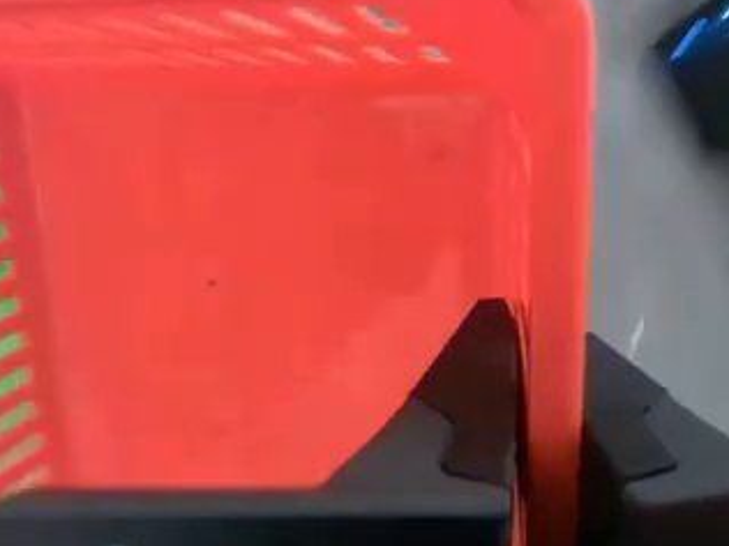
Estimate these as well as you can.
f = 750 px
Q1. I'd like to know how much farther the spot at pixel (247, 376) is than the spot at pixel (213, 503) from where the camera is. Roughly is fine.
A1. 16 centimetres

Q2. Please estimate how far the spot at pixel (169, 478) lies from the spot at pixel (425, 243). Roughly is fine.
A2. 9 centimetres

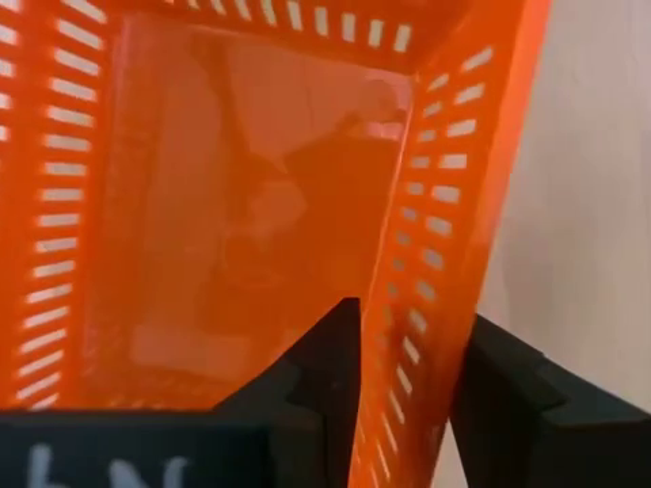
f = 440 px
Q3. I'd like to know how much farther the spot at pixel (23, 201) is than the spot at pixel (441, 419) from where the camera is. Roughly is fine.
A3. 5 centimetres

Q4. Please estimate how far the spot at pixel (23, 201) lies from the spot at pixel (263, 389). Roughly is fine.
A4. 11 centimetres

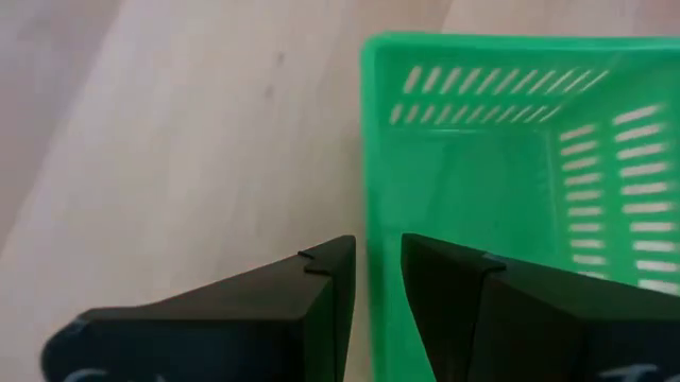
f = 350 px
Q5. Please estimate how far the spot at pixel (404, 196) lies from the spot at pixel (185, 265). Roughly is fine.
A5. 11 centimetres

